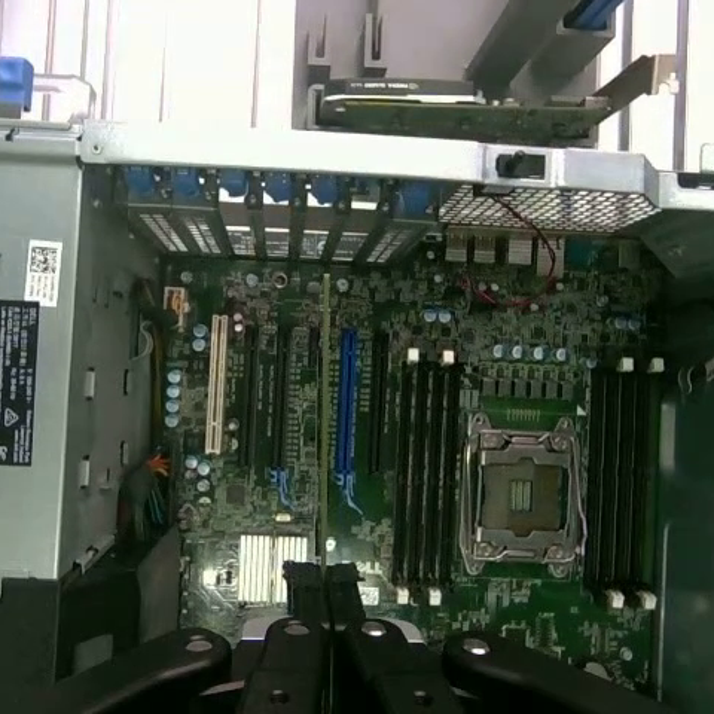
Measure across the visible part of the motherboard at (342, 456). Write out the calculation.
Actual size ≈ 30.2 cm
Endpoints: (167, 453), (643, 462)
Apparent size = √((643 − 167)² + (462 − 453)²) = 476 px
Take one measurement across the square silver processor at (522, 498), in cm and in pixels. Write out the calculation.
Actual size ≈ 8.2 cm
Endpoints: (522, 560), (524, 431)
Apparent size = √((524 − 522)² + (560 − 431)²) = 129 px
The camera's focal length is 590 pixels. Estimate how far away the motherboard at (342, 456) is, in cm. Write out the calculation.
Depth = focal length × actual size ÷ apparent size = 590 × 30.2 ÷ 476 = 37.4 cm
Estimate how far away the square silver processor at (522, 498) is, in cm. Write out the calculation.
Depth = focal length × actual size ÷ apparent size = 590 × 8.2 ÷ 129 = 37.5 cm
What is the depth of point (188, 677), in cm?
9.1
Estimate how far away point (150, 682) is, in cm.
8.7
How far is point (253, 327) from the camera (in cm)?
36.4
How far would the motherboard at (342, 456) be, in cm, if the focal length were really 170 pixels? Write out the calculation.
Depth = focal length × actual size ÷ apparent size = 170 × 30.2 ÷ 476 = 10.8 cm
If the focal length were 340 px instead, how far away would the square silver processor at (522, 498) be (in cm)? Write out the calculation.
Depth = focal length × actual size ÷ apparent size = 340 × 8.2 ÷ 129 = 21.6 cm
